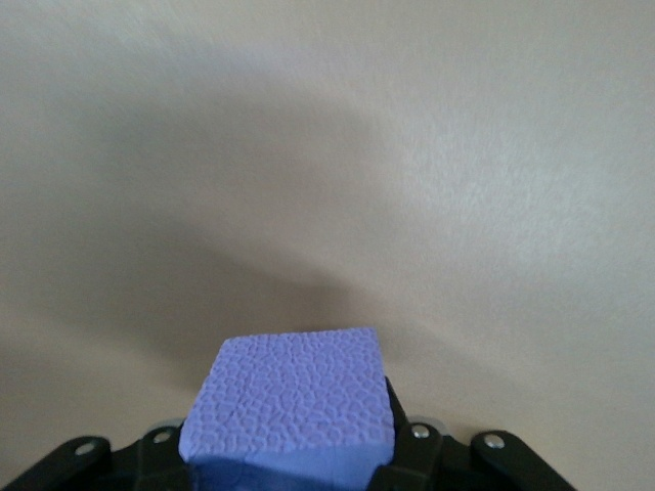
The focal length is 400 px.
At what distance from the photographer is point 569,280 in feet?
0.622

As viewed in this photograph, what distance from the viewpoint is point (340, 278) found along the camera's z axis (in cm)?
19.2

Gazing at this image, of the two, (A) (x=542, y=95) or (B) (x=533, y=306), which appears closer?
(A) (x=542, y=95)

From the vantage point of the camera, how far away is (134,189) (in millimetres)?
184

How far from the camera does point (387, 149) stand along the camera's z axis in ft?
0.580

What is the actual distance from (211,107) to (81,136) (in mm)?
62

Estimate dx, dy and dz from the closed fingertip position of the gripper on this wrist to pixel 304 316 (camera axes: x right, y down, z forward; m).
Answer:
(-0.002, -0.025, 0.033)

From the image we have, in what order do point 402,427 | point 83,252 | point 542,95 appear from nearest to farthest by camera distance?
point 402,427, point 542,95, point 83,252

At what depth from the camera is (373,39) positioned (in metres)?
0.166

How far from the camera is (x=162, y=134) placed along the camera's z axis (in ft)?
0.582

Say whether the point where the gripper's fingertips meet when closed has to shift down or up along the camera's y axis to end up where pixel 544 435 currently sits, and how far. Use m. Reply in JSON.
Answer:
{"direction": "down", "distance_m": 0.042}

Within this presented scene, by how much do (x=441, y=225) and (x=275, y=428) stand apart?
0.390 feet

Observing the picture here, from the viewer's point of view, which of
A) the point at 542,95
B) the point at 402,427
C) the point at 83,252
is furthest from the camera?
the point at 83,252

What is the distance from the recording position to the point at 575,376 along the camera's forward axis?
202 mm

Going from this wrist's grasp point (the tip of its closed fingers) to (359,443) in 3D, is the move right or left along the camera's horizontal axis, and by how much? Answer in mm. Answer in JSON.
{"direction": "right", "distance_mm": 18}

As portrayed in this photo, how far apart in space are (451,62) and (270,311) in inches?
5.52

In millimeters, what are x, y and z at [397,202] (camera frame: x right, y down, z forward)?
(31, -21, 182)

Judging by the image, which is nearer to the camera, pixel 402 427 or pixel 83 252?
pixel 402 427

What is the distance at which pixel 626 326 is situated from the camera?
0.194 metres

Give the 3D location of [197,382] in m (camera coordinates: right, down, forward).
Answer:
(-0.070, 0.071, 0.208)

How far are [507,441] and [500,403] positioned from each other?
0.382ft

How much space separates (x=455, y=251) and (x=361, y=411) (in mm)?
103

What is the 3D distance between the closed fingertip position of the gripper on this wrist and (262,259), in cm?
6.4

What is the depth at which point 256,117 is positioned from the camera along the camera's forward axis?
0.175 m

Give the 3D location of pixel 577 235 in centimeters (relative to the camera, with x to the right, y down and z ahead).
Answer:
(11.6, -0.5, 18.4)

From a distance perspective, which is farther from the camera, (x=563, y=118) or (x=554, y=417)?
(x=554, y=417)

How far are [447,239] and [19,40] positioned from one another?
20.8 cm
